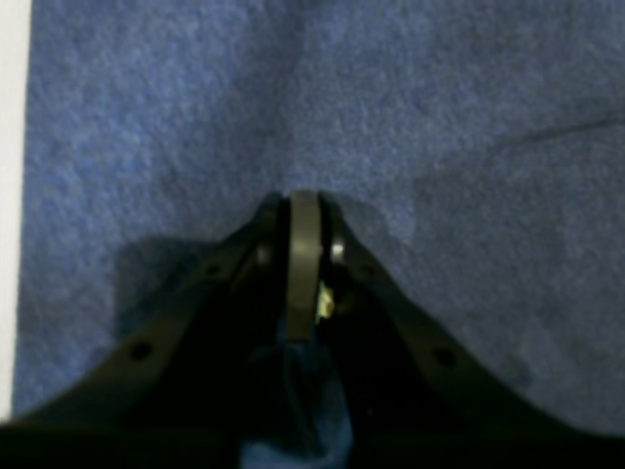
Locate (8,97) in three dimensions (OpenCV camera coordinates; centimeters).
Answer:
(-11.0, -5.0, 12.3)

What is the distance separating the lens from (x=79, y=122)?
12.3 cm

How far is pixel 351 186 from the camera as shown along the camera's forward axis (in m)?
0.129

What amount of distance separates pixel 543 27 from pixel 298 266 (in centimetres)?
12.5

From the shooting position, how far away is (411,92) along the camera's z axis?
12.9 cm

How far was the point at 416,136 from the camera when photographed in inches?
5.07

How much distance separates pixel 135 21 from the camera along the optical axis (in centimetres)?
12.2

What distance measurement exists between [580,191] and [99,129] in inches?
6.97

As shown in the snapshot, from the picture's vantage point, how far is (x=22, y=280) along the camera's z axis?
12.5cm

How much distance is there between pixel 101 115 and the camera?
12.4 cm

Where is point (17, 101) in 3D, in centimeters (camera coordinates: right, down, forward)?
(-10.6, -4.8, 12.3)

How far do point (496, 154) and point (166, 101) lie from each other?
121 millimetres

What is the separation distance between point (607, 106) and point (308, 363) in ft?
0.466

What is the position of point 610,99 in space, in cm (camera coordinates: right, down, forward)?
(10.9, -4.9, 13.2)

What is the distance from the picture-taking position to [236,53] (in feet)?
0.408

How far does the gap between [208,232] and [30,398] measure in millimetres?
94

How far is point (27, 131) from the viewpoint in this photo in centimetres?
12.3

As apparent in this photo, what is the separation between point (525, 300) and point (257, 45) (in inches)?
5.13
